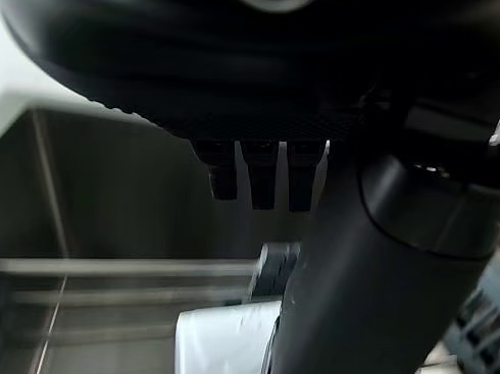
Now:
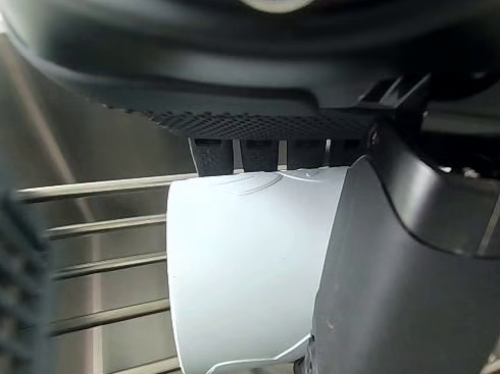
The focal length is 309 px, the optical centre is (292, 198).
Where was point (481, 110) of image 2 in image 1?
on the gripper
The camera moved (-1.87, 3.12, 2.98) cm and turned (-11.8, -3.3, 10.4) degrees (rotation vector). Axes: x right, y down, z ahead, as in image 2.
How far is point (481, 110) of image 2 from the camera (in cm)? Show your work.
In image 1: it moves with the camera, so can't triangulate
Depth by eye ~ 6.1 cm
